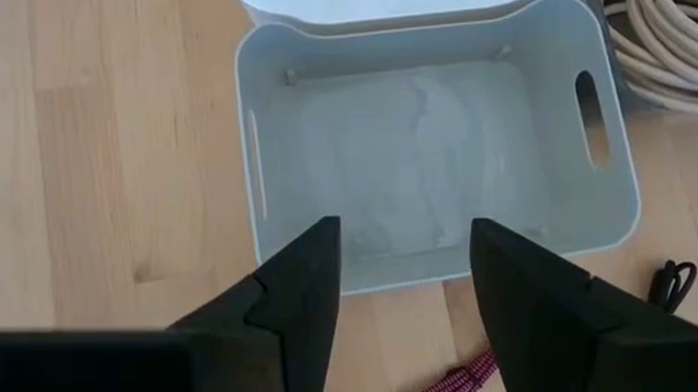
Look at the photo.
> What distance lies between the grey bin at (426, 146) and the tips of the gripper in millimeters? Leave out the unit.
206
